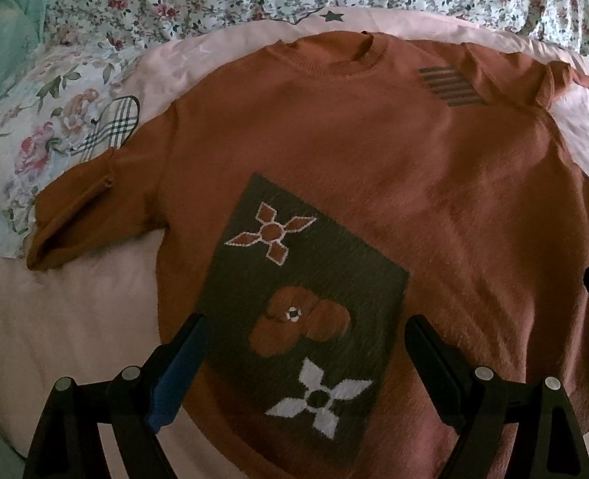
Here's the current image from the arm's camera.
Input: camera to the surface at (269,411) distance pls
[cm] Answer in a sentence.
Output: Looking through the camera, the surface at (269,411) is about 15.5 cm away.
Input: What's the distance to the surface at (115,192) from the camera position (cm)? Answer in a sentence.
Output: Along the camera's viewing axis, the surface at (115,192) is 25.7 cm out.
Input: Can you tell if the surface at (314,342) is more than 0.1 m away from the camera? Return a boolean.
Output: True
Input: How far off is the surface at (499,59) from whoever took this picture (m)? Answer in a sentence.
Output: Looking through the camera, the surface at (499,59) is about 0.280 m away.
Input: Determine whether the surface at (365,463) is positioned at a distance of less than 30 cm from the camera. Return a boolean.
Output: True
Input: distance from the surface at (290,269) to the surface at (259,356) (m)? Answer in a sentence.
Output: The actual distance between the surface at (290,269) and the surface at (259,356) is close to 0.068 m.
